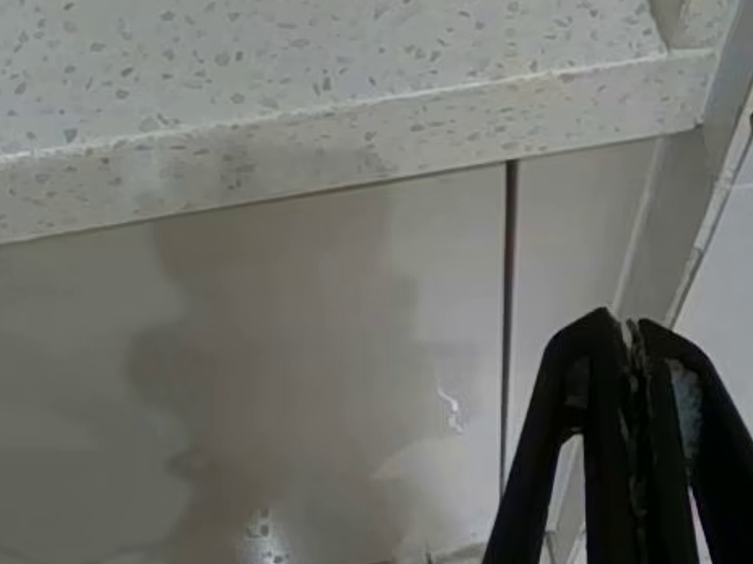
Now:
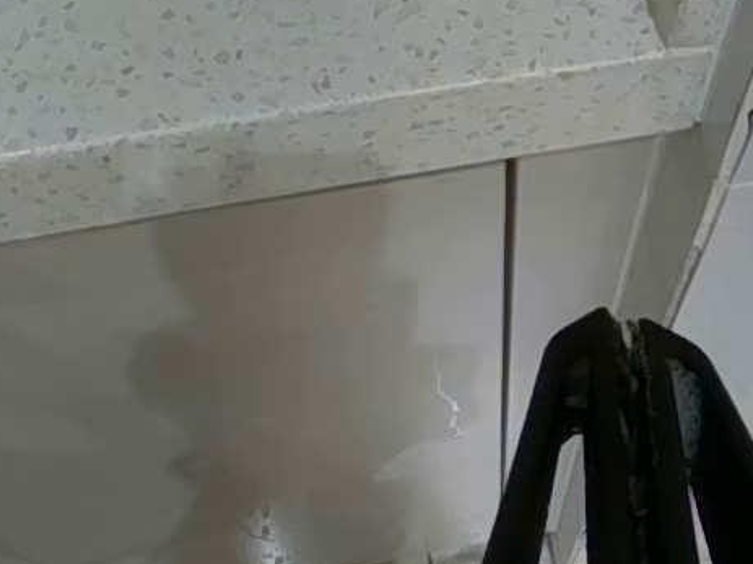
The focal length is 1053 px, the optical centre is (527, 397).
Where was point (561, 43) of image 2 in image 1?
[563, 44]
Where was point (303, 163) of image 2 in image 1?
[303, 164]
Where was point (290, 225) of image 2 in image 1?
[290, 226]
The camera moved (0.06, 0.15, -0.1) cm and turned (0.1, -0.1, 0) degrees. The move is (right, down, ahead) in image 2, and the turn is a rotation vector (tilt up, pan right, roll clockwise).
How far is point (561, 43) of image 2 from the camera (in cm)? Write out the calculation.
Match in image 1: (563, 44)
Lens distortion: small
Corrected for the turn = (563, 44) rotated by (-0.1, 0.1, 0) degrees = (565, 46)
Disparity in x = 565 − 561 = 4 px, too small to triangulate
Depth by eye ≈ 27.3 cm
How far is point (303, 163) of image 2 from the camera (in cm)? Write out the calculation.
Match in image 1: (303, 164)
Lens distortion: small
Corrected for the turn = (303, 164) rotated by (-0.1, 0.1, 0) degrees = (305, 166)
Disparity in y = 166 − 163 = 3 px, too small to triangulate
Depth by eye ≈ 28.7 cm
